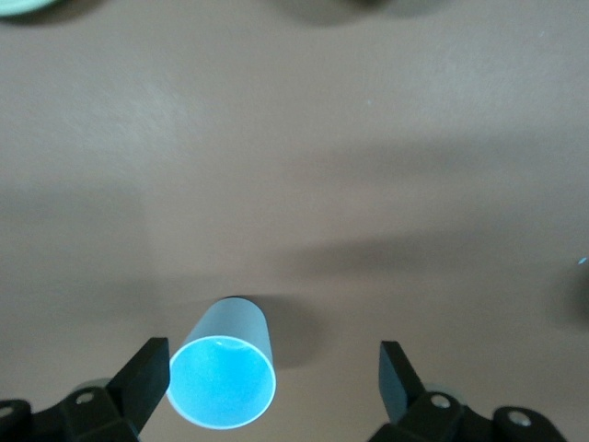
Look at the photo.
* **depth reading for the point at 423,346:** 34.1 cm.
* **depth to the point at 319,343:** 33.6 cm.
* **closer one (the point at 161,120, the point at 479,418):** The point at 479,418.
